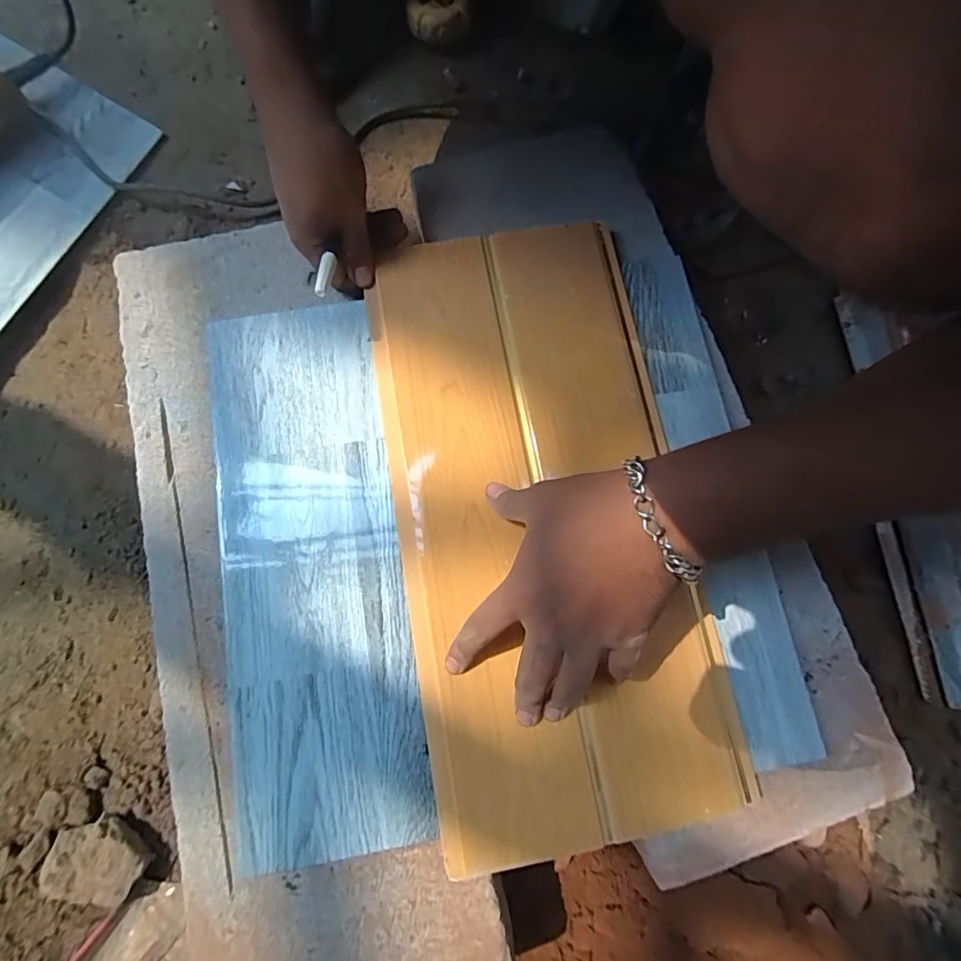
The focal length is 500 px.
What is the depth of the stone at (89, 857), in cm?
37.3
